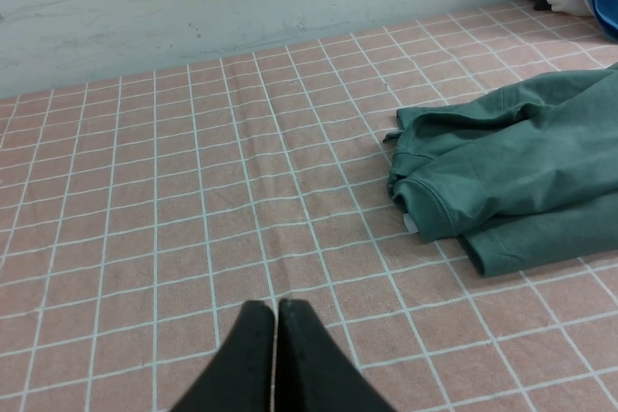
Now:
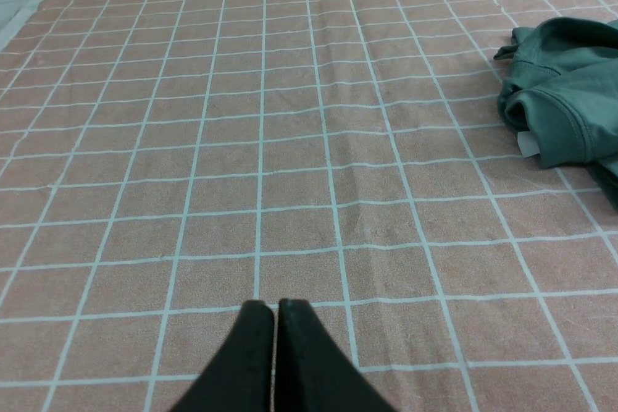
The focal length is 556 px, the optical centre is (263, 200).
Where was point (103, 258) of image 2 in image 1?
[95, 372]
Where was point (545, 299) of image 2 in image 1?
[431, 357]
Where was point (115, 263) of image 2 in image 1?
[105, 375]
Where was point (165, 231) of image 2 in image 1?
[141, 340]
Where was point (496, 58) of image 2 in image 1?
[384, 142]
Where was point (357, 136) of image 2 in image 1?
[283, 229]
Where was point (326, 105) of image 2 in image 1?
[255, 200]
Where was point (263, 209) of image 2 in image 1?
[218, 307]
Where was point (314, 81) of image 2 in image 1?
[243, 176]
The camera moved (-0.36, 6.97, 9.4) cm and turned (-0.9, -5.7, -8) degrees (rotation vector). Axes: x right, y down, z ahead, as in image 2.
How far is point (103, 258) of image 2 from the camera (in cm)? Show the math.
In image 1: (95, 372)
Lens distortion: small
Without the rotation = (95, 372) rotated by (0.9, 5.7, 8) degrees = (133, 338)
Disparity in y = 338 − 258 = 80 px
Pixels from centre = 338 − 200 = 138 px
Depth = (focal length × move down − pixels from centre × move ahead) ÷ disparity = (556 × 6.97 − 138 × 9.4) ÷ 80 = (3875.32 − 1297.2) ÷ 80 = 2578.12 ÷ 80 = 32.2 cm
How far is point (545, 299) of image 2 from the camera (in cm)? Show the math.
In image 1: (431, 357)
Lens distortion: small
Without the rotation = (431, 357) rotated by (0.9, 5.7, 8) degrees = (468, 379)
Disparity in y = 379 − 299 = 80 px
Pixels from centre = 379 − 200 = 179 px
Depth = (focal length × move down − pixels from centre × move ahead) ÷ disparity = (556 × 6.97 − 179 × 9.4) ÷ 80 = (3875.32 − 1682.6) ÷ 80 = 2192.72 ÷ 80 = 27.4 cm
